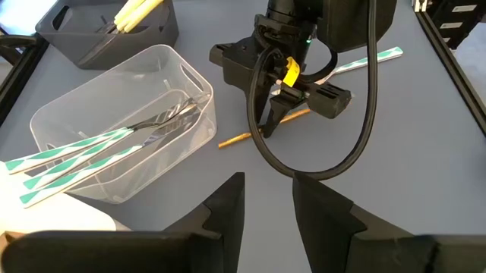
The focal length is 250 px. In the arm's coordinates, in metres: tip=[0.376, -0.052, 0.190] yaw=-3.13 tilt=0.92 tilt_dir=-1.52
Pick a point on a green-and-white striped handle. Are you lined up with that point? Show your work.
Green-and-white striped handle: at (61, 169)
Spot straight below the gripper: (265, 250)
Error right in the image: about -0.202 m
Error up in the image: about 0.064 m
Image right, in the arm's axes = (cos(yaw), sin(yaw)) = (cos(-3.13), sin(-3.13)) = (-1.000, -0.012)
Image up, in the arm's axes = (-sin(yaw), cos(yaw)) = (0.012, -1.000)
Move = error right * image right + error up * image up = -0.202 * (-1.000, -0.012) + 0.064 * (0.012, -1.000) = (0.203, -0.062) m
New position = tip + move = (0.376, -0.052) + (0.203, -0.062) = (0.579, -0.114) m
Length of the move = sqrt(0.203^2 + (-0.062)^2) = 0.212 m
Lined up (within 0.02 m)? 0.212 >= 0.02, so no
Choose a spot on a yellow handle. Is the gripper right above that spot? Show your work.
Yellow handle: at (134, 22)
Spot straight below the gripper: (265, 250)
Error right in the image: about -0.199 m
Error up in the image: about 0.336 m
Image right, in the arm's axes = (cos(yaw), sin(yaw)) = (cos(-3.13), sin(-3.13)) = (-1.000, -0.012)
Image up, in the arm's axes = (-sin(yaw), cos(yaw)) = (0.012, -1.000)
Move = error right * image right + error up * image up = -0.199 * (-1.000, -0.012) + 0.336 * (0.012, -1.000) = (0.203, -0.334) m
New position = tip + move = (0.376, -0.052) + (0.203, -0.334) = (0.579, -0.386) m
Length of the move = sqrt(0.203^2 + (-0.334)^2) = 0.391 m
Lined up (within 0.02 m)? 0.391 >= 0.02, so no
